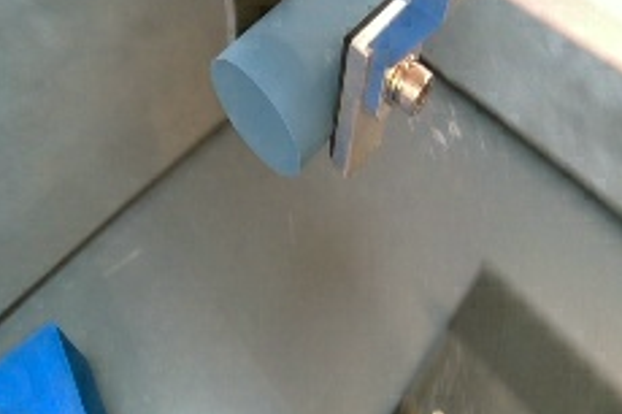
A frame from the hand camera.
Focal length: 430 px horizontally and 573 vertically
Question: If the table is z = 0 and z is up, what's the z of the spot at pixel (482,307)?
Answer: around 25 millimeters

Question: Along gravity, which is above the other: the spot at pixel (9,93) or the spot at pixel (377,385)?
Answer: the spot at pixel (9,93)

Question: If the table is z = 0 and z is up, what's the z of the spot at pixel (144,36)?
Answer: around 63 millimeters

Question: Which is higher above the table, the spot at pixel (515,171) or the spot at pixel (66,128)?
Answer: the spot at pixel (66,128)

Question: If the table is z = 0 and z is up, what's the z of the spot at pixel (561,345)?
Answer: around 36 millimeters

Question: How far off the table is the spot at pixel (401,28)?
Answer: around 199 millimeters

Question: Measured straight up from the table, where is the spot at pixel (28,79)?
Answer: around 75 millimeters

